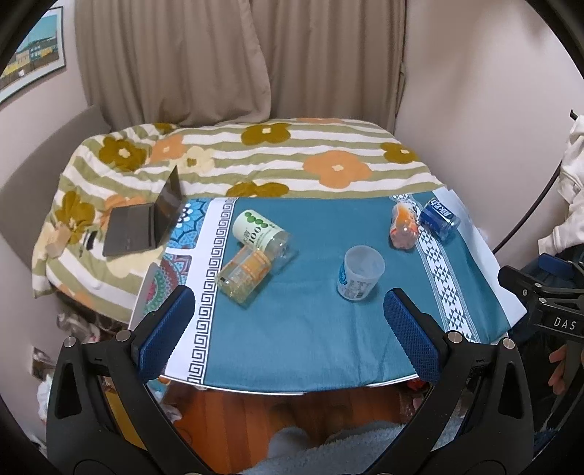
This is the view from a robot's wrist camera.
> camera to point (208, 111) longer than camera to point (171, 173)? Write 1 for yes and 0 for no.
1
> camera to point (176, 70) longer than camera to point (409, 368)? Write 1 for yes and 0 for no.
1
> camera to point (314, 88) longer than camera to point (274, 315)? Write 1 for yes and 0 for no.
1
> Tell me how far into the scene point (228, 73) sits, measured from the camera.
About 43.2 inches
